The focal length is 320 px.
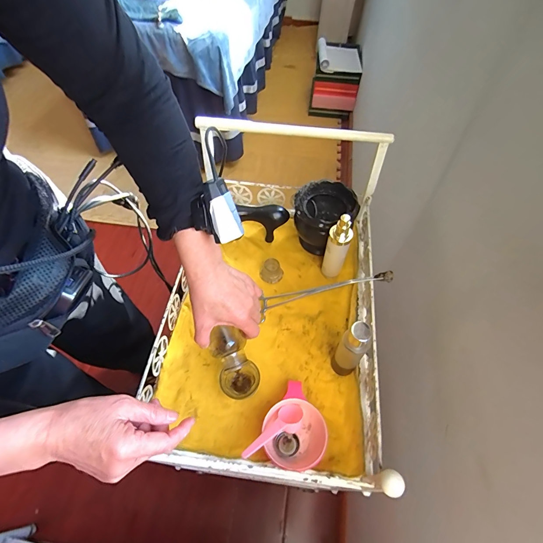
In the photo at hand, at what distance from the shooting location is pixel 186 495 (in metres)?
1.060

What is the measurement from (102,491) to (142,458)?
0.947 meters

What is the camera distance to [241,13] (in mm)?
1342

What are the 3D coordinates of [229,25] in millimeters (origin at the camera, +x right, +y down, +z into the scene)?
(-179, -1040, 1362)

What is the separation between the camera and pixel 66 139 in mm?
1559

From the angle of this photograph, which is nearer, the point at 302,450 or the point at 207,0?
the point at 302,450

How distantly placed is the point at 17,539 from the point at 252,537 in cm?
57.2

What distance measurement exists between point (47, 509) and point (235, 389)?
0.862 metres

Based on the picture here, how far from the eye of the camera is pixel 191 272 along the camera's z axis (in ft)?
1.288

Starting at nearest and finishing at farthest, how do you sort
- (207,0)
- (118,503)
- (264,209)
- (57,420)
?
(57,420), (264,209), (118,503), (207,0)

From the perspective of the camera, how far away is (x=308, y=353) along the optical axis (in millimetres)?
532

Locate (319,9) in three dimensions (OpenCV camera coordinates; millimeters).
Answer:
(279, -1538, 1893)

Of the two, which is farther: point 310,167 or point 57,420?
point 310,167

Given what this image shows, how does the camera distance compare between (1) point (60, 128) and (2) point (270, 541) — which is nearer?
(2) point (270, 541)

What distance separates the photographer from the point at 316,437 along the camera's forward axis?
456mm

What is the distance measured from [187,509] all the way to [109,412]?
945 mm

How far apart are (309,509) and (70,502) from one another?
705 mm

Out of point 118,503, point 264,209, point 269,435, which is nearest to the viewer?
point 269,435

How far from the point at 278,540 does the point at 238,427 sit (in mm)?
643

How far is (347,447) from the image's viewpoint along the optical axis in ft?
1.475

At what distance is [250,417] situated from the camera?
0.478m

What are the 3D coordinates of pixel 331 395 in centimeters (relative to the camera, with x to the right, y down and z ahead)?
(9.2, 19.0, 49.5)

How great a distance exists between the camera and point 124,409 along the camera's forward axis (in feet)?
1.072
